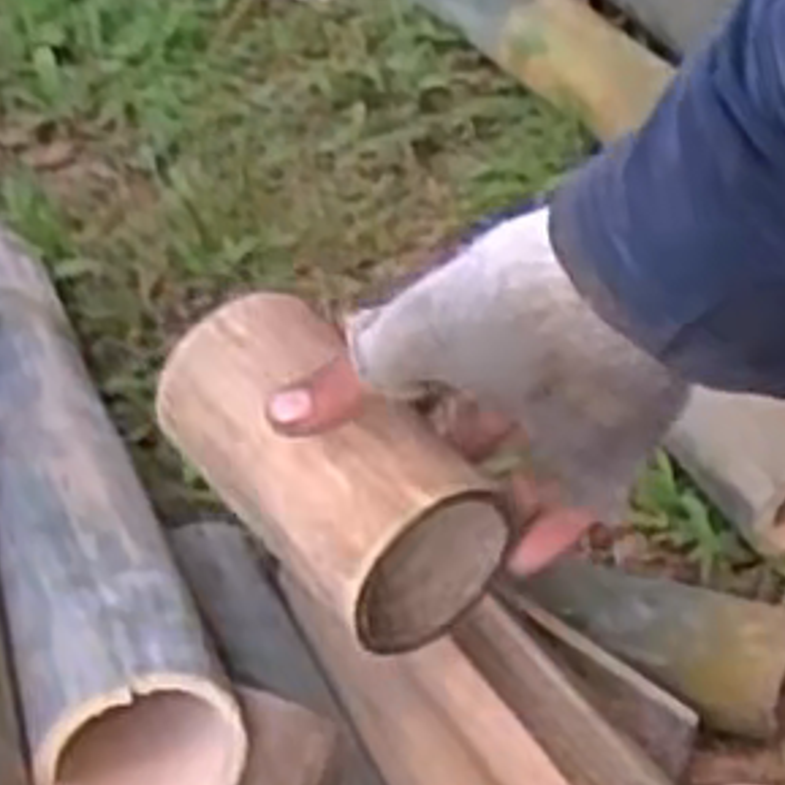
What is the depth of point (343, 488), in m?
0.66
